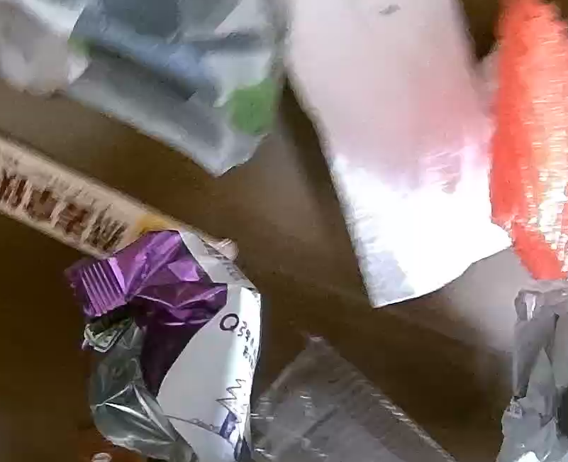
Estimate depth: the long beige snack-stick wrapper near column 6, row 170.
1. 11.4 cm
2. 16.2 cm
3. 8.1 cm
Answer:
2
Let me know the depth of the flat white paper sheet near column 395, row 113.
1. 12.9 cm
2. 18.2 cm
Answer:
2
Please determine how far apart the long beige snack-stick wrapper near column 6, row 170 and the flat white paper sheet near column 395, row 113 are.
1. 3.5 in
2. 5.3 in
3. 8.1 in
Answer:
2
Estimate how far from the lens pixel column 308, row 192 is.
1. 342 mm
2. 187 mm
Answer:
2
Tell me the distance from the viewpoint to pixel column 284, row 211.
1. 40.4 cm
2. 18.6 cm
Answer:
2
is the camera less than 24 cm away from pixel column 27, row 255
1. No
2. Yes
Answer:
2
